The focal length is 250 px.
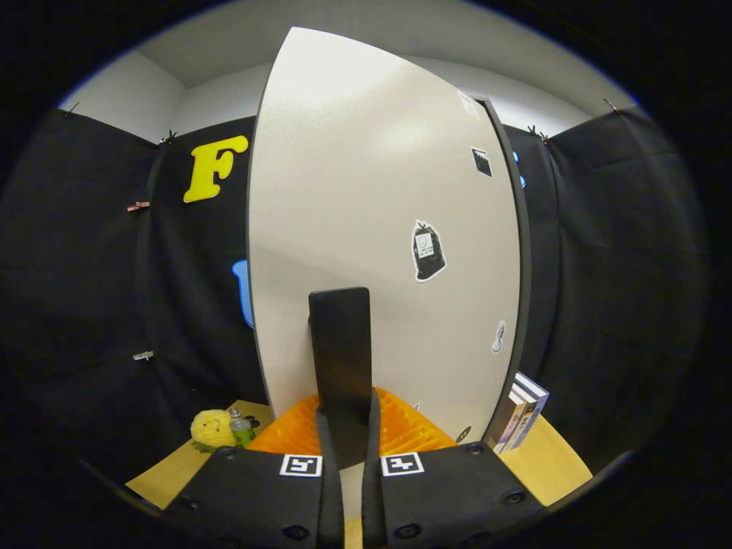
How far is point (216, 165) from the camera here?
73.5 centimetres

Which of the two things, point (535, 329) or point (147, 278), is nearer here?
point (147, 278)

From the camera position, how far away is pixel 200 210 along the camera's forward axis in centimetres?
74.0

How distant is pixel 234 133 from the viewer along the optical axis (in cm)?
73.2

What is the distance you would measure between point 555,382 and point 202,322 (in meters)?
1.496

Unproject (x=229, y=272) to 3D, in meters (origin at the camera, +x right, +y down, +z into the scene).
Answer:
(-0.459, -0.011, 0.758)

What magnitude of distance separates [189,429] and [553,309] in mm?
1741

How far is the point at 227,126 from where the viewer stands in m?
0.728

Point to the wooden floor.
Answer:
(549,457)

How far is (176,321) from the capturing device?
0.742 m

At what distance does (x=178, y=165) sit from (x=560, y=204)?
163.8cm

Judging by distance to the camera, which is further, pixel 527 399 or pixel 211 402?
pixel 211 402

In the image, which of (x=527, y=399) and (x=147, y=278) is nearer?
(x=527, y=399)

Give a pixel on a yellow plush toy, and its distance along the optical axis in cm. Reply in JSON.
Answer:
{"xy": [211, 428], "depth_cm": 45.0}

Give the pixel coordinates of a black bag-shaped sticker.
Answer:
(428, 251)

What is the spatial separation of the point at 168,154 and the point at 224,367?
1.069 m

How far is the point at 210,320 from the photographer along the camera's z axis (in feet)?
2.464

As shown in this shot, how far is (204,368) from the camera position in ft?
2.493

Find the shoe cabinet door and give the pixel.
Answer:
(362, 206)

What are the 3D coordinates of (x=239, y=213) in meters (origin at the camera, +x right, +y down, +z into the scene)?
(-0.425, -0.245, 0.752)

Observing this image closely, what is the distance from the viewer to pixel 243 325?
2.513ft

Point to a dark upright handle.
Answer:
(341, 358)
